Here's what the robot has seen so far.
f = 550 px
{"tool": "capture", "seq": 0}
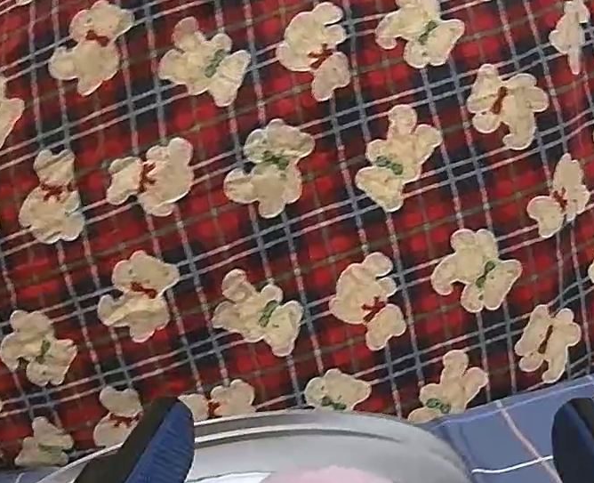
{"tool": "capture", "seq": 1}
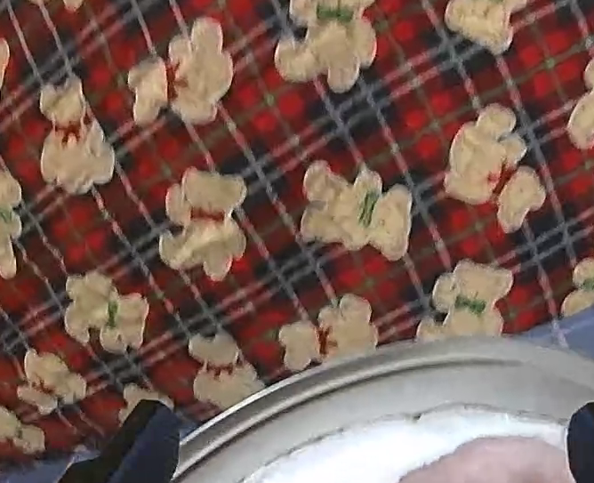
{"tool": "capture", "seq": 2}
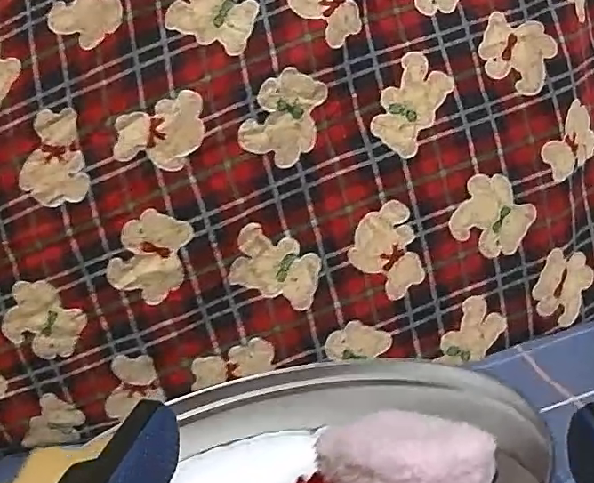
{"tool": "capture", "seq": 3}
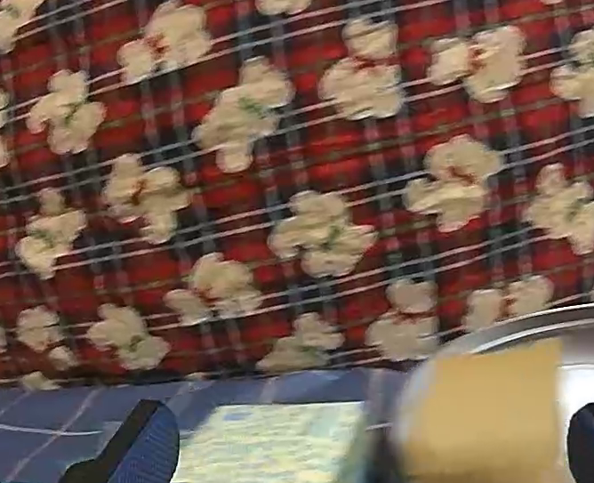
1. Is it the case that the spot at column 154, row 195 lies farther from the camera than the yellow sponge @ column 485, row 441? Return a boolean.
True
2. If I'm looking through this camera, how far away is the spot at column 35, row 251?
46.6 centimetres.
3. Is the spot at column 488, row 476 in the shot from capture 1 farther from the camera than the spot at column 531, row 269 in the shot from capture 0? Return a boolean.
False
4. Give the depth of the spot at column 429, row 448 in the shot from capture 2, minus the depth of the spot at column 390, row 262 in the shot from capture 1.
-15.4 centimetres.
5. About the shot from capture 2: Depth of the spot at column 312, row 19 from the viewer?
40.9 centimetres.
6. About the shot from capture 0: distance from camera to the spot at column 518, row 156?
43.3 centimetres.
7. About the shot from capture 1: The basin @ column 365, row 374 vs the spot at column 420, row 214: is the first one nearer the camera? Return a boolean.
True
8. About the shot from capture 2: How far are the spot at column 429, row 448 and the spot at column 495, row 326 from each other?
27.9 centimetres.
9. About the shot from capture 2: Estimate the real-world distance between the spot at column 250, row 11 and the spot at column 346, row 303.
25.2 centimetres.
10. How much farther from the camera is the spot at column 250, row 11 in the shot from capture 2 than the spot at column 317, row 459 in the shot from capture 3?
16.5 centimetres.
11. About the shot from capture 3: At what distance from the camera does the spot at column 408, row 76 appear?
39.6 centimetres.
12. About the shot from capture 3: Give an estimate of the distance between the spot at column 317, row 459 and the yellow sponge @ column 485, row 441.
9.2 centimetres.
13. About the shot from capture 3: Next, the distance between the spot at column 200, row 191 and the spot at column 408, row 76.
18.6 centimetres.
